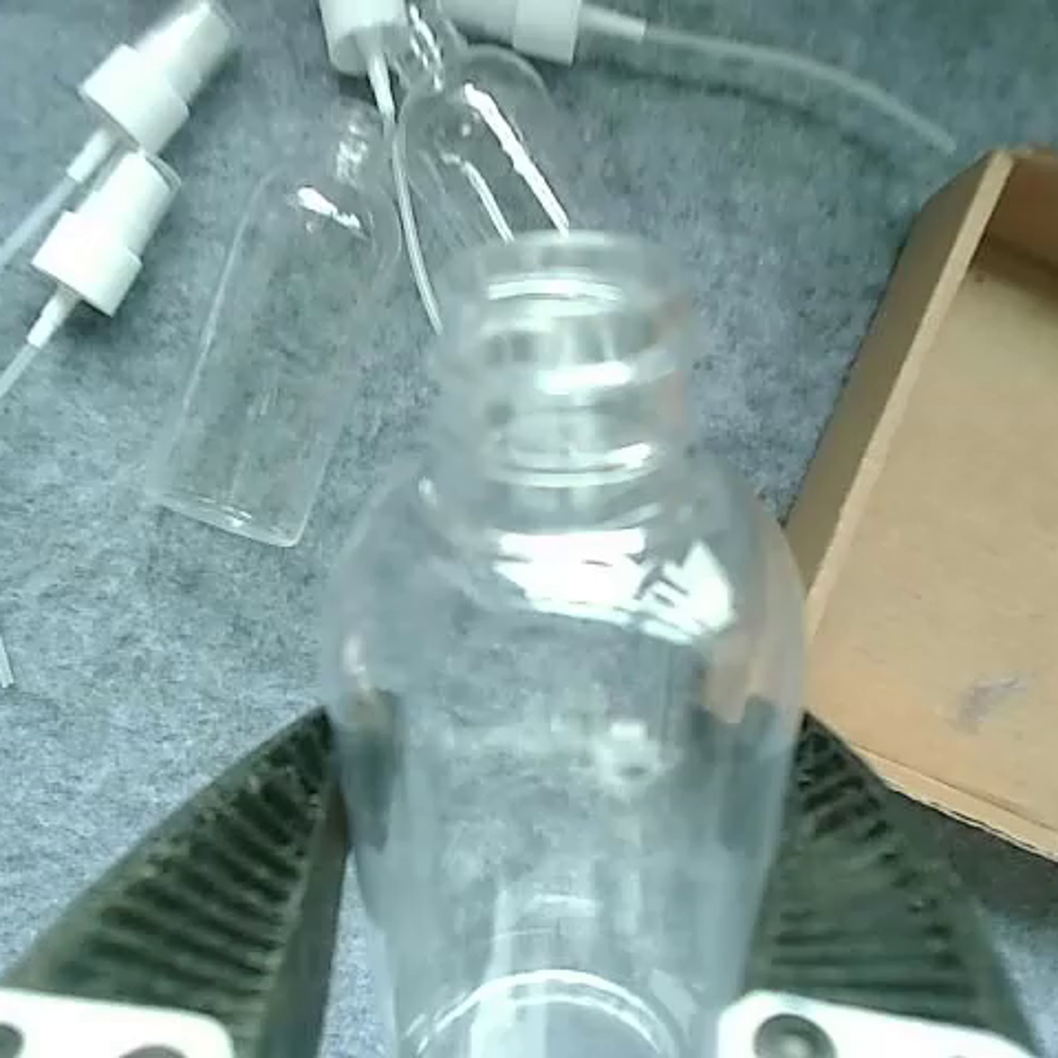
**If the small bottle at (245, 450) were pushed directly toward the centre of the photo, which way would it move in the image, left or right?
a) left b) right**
b

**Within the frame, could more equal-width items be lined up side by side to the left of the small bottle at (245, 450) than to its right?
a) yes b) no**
b

